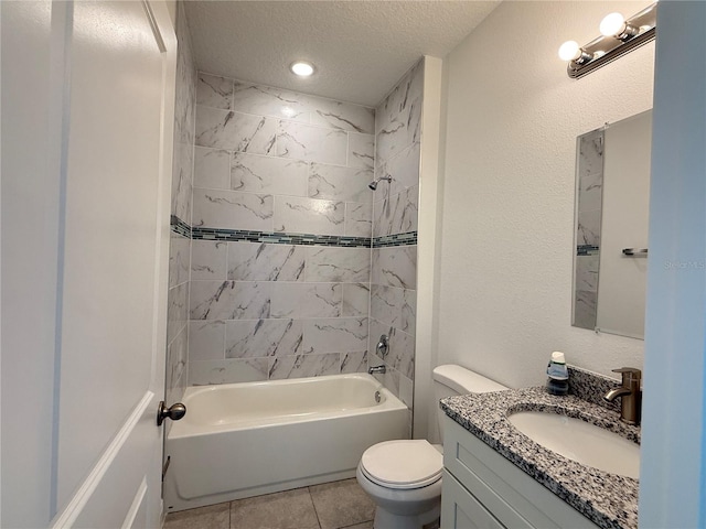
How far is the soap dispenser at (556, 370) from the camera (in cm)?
118.0
